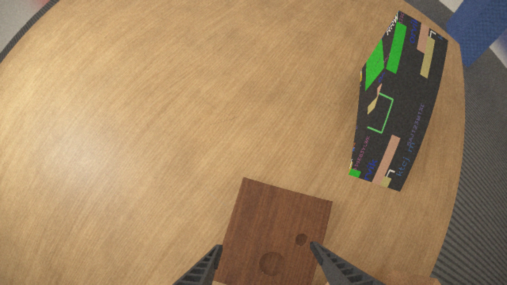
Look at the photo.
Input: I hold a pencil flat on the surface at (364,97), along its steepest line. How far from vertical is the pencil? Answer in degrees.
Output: 0°
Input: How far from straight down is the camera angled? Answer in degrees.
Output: 21°
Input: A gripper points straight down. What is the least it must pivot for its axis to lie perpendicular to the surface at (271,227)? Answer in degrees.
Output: 0°
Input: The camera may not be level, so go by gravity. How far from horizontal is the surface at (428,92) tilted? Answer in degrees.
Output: 36°
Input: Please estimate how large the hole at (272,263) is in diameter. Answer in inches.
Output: 1 in
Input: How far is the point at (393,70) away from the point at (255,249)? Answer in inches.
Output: 9 in
